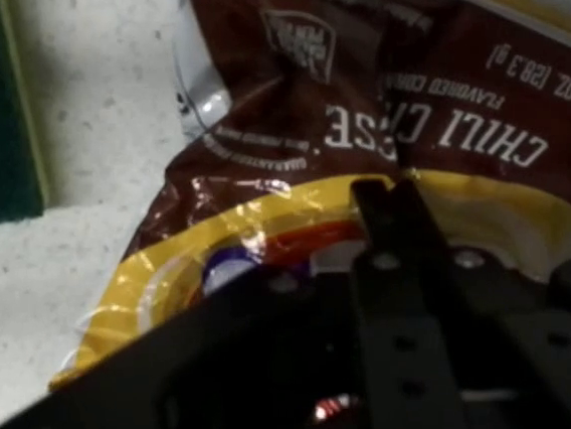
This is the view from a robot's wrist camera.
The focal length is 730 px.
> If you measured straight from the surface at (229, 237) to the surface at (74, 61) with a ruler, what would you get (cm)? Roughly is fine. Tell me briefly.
Straight-line distance, the surface at (229, 237) to the surface at (74, 61): 6cm.
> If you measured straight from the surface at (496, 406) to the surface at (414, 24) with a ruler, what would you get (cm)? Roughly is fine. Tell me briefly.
Straight-line distance, the surface at (496, 406) to the surface at (414, 24): 9cm.
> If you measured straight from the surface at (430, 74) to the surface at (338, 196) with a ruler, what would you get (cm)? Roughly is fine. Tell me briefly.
Straight-line distance, the surface at (430, 74) to the surface at (338, 196): 3cm.
